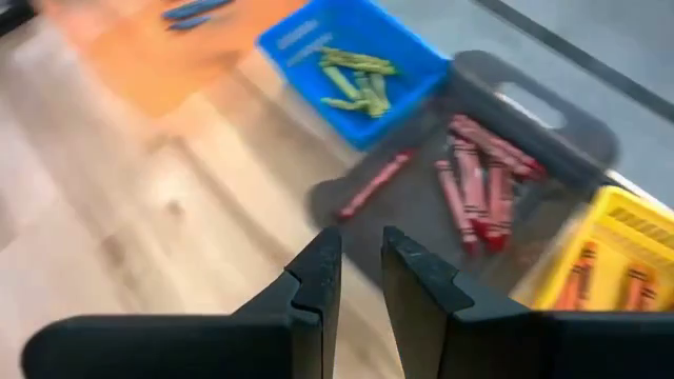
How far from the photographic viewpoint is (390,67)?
347mm

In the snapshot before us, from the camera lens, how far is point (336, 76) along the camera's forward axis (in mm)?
360

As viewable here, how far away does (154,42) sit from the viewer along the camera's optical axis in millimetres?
416

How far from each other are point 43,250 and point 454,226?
1.258 feet

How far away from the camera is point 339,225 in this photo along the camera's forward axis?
30.8 cm

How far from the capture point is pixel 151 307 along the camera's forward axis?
0.970 ft

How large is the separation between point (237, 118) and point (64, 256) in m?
0.209

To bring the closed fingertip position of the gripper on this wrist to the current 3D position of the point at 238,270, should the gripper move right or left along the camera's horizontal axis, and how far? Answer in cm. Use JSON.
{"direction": "left", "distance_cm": 9.6}

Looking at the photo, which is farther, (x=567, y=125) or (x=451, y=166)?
(x=451, y=166)

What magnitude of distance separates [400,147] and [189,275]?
0.741 feet

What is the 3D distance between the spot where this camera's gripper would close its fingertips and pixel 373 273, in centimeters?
19.0

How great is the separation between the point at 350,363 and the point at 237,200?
6.86 inches

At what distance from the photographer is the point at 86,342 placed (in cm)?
3.3

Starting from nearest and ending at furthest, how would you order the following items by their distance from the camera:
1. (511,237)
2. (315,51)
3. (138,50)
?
(511,237) → (315,51) → (138,50)

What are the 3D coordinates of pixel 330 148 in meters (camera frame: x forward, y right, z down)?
(0.341, -0.005, -0.038)

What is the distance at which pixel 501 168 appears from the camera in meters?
0.304

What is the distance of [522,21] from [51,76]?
1.617m

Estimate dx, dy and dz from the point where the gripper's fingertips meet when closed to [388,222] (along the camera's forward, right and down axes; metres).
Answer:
(0.196, 0.036, 0.012)

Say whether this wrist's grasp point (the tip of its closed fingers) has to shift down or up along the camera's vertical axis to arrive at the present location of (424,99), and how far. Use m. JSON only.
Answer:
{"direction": "up", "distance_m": 0.099}

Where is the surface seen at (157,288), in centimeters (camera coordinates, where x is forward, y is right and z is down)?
(30.2, -15.7, 8.9)

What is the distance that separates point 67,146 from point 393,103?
1.152 feet

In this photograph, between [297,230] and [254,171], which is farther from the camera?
[254,171]

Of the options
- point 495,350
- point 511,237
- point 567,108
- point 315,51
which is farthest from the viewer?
point 315,51

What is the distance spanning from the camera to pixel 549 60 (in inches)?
51.81

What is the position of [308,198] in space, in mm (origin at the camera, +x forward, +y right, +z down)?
(323, -25, 10)

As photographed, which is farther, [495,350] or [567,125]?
[567,125]

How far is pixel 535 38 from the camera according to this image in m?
1.383
